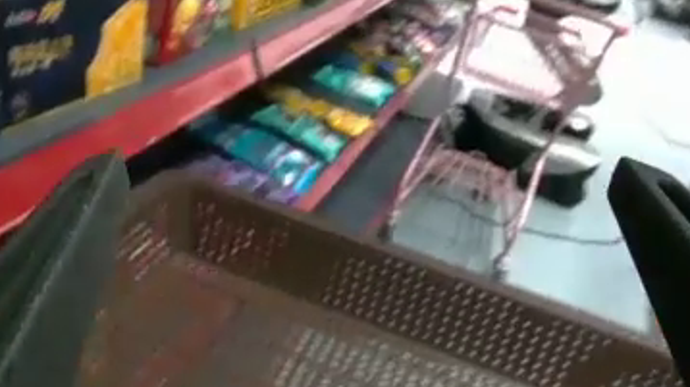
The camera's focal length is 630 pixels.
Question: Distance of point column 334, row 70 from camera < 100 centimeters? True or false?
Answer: false

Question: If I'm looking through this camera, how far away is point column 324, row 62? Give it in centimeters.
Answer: approximately 168.4 centimeters

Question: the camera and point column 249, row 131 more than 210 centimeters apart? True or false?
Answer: false

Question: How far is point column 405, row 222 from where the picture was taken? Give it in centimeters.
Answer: approximately 211.8 centimeters

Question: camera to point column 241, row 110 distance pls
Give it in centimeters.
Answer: approximately 136.4 centimeters

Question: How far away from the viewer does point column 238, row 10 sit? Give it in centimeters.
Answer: approximately 73.6 centimeters

